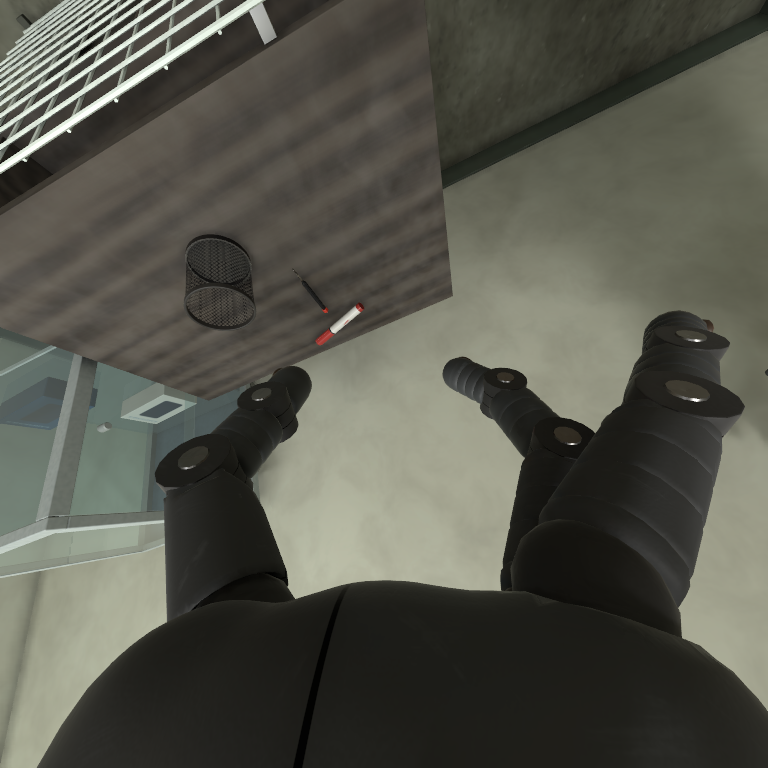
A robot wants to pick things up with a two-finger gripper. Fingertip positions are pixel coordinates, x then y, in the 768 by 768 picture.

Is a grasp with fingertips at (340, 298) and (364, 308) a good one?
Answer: No

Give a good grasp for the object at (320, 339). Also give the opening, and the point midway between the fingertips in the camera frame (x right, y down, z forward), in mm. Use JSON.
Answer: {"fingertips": [[316, 326], [339, 333]], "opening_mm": 59, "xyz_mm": [-120, -115, 607]}

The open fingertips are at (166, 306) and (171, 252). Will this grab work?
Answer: No

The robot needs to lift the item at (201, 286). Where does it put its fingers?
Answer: [[180, 289], [257, 297]]

